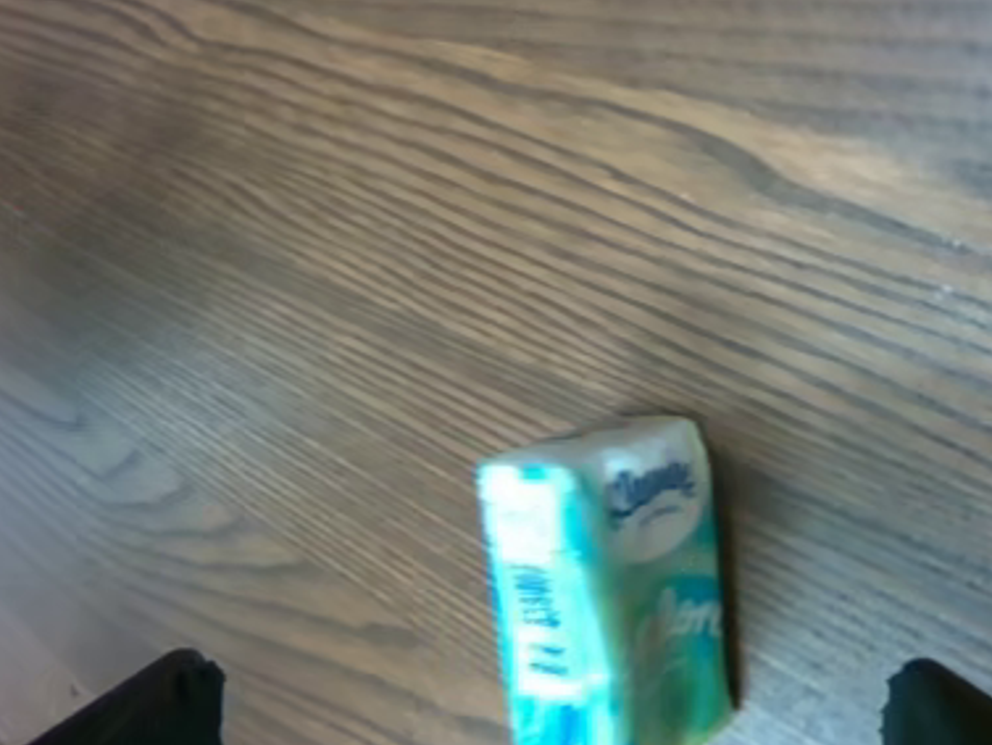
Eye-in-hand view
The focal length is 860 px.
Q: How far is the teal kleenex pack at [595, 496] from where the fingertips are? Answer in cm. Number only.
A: 7.0
